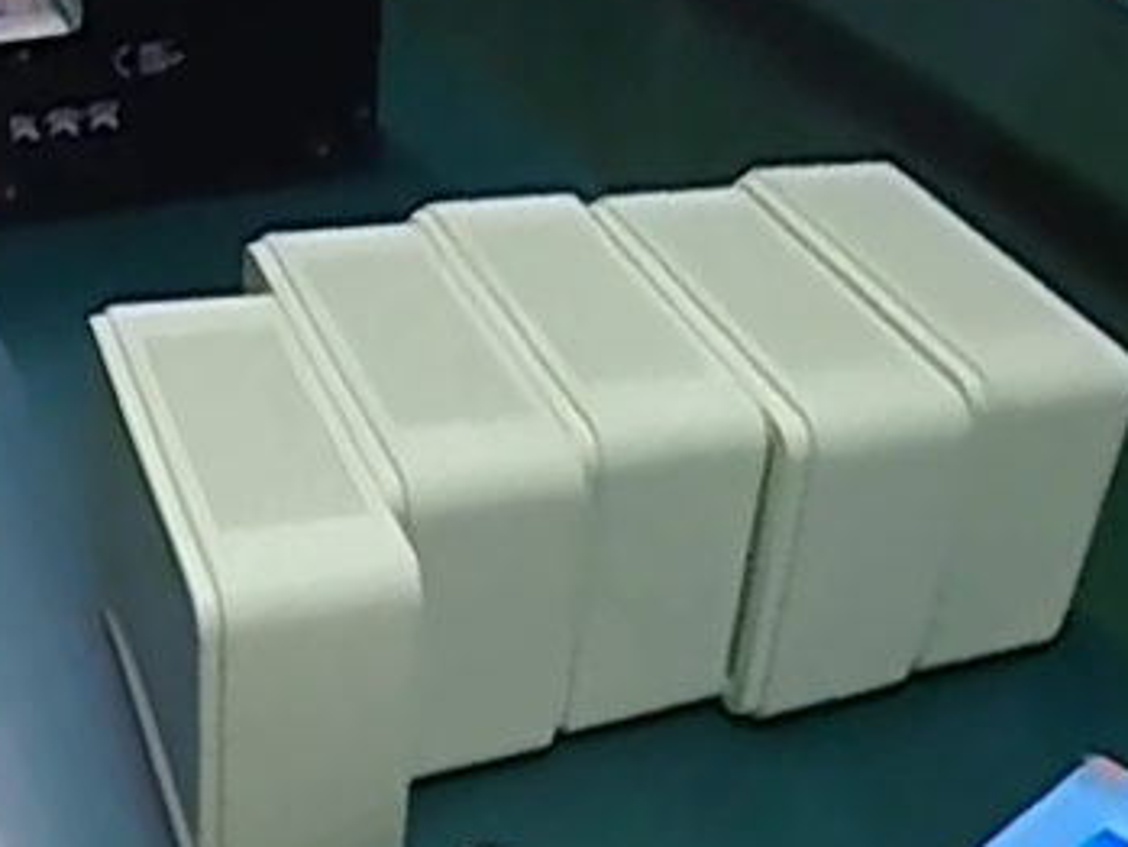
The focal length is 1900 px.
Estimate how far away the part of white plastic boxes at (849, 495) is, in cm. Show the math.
Edge pixels: (738, 186), (866, 693)
Real size ~ 15.4 cm
Apparent size = sqrt((866 - 738)**2 + (693 - 186)**2) = 523 px
Depth = focal length * real size / apparent size = 1900 * 15.4 / 523 = 55.9 cm
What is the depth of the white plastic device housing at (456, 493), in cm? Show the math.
Edge pixels: (361, 225), (544, 746)
Real size ~ 15.5 cm
Apparent size = sqrt((544 - 361)**2 + (746 - 225)**2) = 552 px
Depth = focal length * real size / apparent size = 1900 * 15.5 / 552 = 53.4 cm
